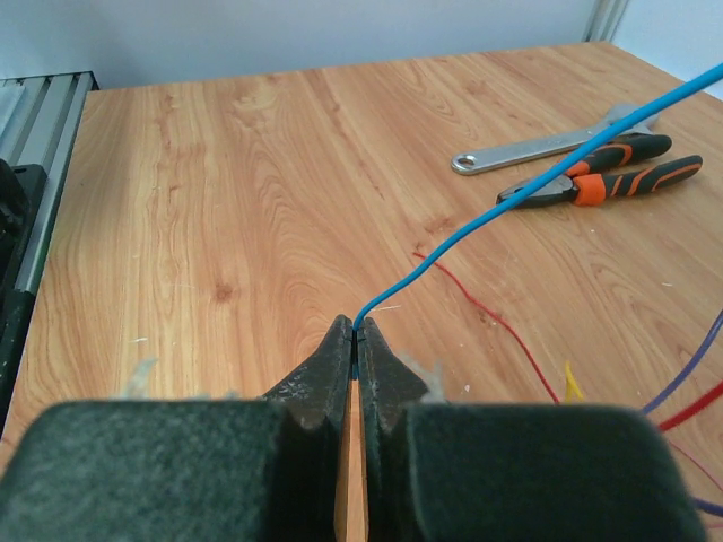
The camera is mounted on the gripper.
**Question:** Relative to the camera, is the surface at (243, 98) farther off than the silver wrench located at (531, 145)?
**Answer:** yes

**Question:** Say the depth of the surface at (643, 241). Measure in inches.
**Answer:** approx. 13.2 in

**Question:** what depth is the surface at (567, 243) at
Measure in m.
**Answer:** approx. 0.331 m

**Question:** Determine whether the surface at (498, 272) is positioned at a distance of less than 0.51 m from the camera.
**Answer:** yes

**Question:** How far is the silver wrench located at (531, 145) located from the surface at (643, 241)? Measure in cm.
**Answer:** approx. 13.7 cm

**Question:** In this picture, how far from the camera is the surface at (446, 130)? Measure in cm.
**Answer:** approx. 44.7 cm

